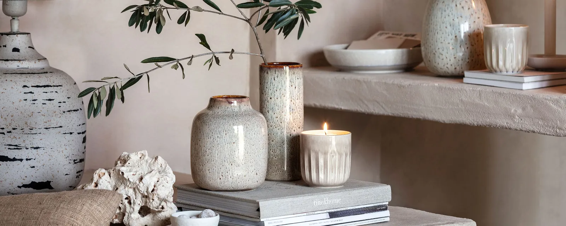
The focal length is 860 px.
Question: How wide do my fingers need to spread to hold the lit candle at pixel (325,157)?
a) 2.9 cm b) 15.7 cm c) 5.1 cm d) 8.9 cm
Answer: d)

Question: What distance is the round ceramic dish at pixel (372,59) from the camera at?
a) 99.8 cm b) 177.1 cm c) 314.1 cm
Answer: b)

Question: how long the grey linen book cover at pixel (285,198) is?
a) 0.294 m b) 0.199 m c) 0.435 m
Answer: a)

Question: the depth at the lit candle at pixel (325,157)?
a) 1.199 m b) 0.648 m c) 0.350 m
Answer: a)

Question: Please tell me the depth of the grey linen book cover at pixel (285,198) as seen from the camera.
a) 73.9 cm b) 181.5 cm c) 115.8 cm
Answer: c)

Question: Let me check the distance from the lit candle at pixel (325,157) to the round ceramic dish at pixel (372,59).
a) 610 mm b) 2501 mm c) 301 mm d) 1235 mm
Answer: a)

